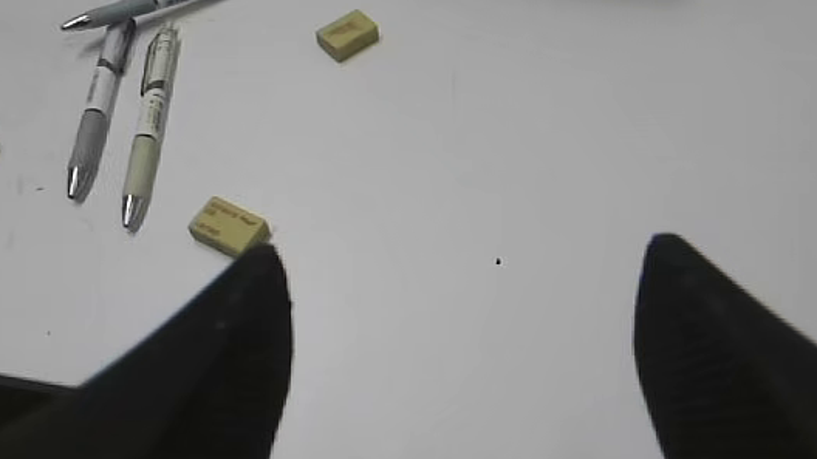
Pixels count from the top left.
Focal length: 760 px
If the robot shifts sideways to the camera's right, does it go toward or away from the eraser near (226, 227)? away from
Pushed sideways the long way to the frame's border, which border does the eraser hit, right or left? right
